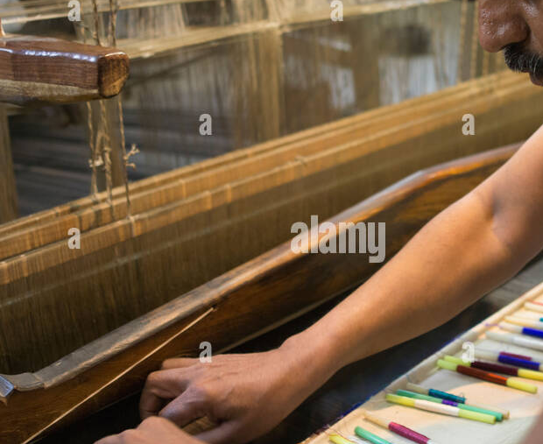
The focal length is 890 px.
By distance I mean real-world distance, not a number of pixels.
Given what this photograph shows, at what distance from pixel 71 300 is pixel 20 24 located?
2.93 feet

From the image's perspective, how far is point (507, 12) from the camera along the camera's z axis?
0.86 m

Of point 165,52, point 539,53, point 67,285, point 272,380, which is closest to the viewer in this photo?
point 539,53

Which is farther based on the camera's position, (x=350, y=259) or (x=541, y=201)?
(x=350, y=259)

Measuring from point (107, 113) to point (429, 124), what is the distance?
2.66 feet

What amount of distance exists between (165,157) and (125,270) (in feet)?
4.64

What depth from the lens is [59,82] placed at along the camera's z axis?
107 cm

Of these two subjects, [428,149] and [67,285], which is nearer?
[67,285]

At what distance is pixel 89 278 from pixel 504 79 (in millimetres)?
1418

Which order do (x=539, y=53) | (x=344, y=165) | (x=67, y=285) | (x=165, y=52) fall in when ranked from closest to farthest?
(x=539, y=53), (x=67, y=285), (x=344, y=165), (x=165, y=52)

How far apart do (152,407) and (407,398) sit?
358mm

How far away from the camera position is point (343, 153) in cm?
181

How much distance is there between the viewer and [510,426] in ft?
3.86

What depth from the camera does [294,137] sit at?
5.91 ft

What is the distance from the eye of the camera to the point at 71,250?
1.36 meters

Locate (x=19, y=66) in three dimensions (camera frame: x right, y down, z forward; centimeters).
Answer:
(-30, -18, 110)

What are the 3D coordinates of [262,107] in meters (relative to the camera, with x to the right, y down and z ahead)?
(-0.02, -0.30, 2.40)

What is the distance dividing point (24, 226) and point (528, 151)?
754 millimetres

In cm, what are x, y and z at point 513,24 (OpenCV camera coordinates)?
(24, -19, 87)

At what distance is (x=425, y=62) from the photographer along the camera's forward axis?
2.92 m

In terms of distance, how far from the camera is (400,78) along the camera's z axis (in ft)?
9.58

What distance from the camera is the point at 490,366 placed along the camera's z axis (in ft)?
4.42

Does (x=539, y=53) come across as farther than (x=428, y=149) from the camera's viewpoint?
No
